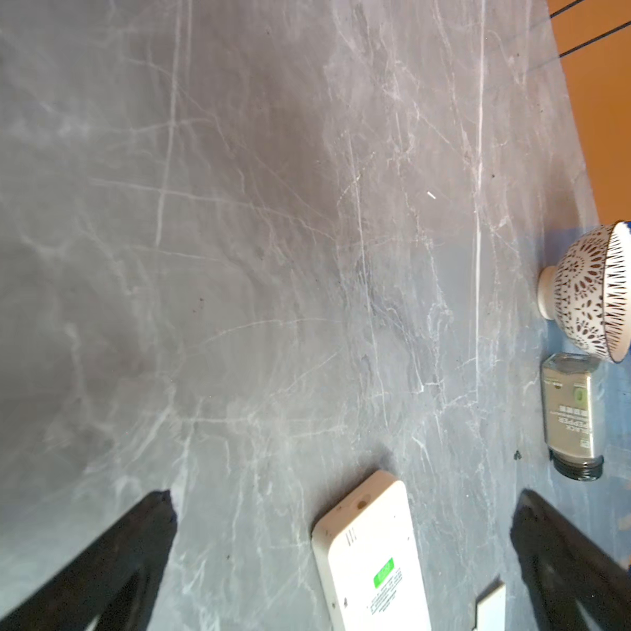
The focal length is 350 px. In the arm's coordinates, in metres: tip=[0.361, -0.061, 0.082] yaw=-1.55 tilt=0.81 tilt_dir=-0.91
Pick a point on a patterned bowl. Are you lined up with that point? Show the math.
Patterned bowl: at (589, 287)
Going straight down, the gripper lands at: (231, 438)
Offset right in the picture ~ 0.265 m
Offset up in the picture ~ 0.063 m
Picture right, in the arm's axes = (cos(yaw), sin(yaw)) = (cos(-1.55), sin(-1.55)) = (0.021, -1.000)
Picture up, in the arm's axes = (-sin(yaw), cos(yaw)) = (1.000, 0.021)
Move = offset right * picture right + offset up * picture up = 0.265 * (0.021, -1.000) + 0.063 * (1.000, 0.021) = (0.069, -0.264) m
Goal = tip + move = (0.361, -0.061) + (0.069, -0.264) = (0.430, -0.325) m
Distance to move = sqrt(0.069**2 + (-0.264)**2) = 0.273 m
Lined up (within 0.02 m)? 0.273 >= 0.02, so no
